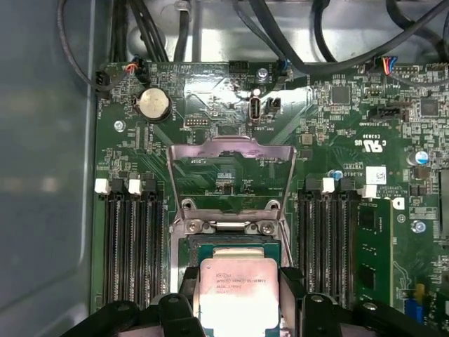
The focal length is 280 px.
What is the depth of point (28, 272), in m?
0.128
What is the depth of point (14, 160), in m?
0.119
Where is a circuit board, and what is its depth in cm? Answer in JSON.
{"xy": [368, 239], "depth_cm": 15.9}
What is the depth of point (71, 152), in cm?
16.2
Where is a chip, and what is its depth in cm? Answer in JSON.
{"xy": [340, 93], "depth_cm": 18.3}
